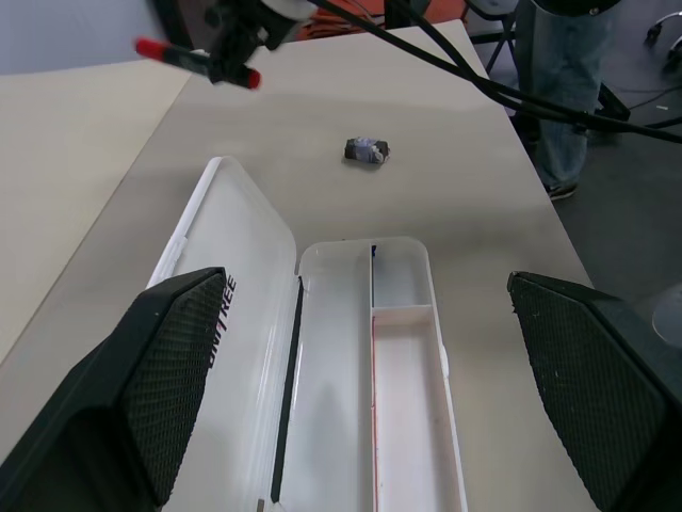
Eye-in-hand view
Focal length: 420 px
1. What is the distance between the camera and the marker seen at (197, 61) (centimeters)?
It's 29.9 centimetres away.
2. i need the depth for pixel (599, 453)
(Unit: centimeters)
Around 6.8 centimetres.
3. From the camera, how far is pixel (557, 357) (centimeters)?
Approximately 8.1 centimetres.
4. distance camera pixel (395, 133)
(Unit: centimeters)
Around 41.6 centimetres.
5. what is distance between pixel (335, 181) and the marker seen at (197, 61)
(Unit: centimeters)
approx 14.4 centimetres
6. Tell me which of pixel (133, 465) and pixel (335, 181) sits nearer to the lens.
Pixel (133, 465) is nearer the lens.
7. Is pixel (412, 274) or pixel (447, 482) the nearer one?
Pixel (447, 482) is in front.
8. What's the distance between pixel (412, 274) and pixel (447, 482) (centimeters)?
Straight line: 12.9 centimetres.
